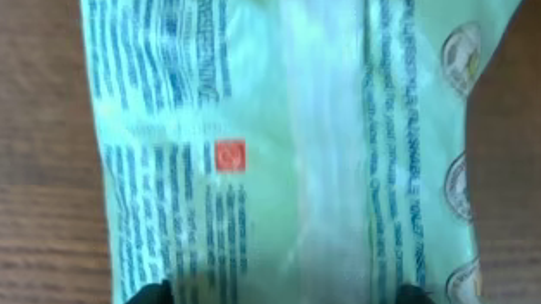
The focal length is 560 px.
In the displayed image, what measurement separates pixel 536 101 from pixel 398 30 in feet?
0.175

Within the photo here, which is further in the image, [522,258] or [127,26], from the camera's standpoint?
[522,258]

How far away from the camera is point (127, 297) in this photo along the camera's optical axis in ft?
0.358

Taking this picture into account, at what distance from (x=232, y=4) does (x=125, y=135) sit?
31 mm

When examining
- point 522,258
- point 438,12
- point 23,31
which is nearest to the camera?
point 438,12

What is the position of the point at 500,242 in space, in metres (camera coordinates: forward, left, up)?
(0.134, -0.055, -0.021)

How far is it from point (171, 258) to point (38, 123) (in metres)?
0.044

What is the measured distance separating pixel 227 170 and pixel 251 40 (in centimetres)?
2.3

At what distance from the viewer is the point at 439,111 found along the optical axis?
0.097 metres

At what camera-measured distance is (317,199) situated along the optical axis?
9.8 cm

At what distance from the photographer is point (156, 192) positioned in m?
0.102

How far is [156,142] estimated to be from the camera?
0.101m

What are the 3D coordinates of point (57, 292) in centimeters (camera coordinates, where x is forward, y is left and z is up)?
(12.7, 4.7, -3.1)

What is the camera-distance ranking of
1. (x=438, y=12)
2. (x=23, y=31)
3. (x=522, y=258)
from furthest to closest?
(x=522, y=258), (x=23, y=31), (x=438, y=12)

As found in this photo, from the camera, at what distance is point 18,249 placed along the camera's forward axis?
0.124m

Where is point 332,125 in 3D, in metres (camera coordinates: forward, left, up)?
(0.095, -0.011, 0.005)

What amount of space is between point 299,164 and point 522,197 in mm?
65

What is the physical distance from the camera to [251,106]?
9.7 centimetres

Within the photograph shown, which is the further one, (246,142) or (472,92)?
(472,92)

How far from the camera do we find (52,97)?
4.66 inches

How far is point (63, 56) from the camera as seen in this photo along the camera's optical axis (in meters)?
0.117
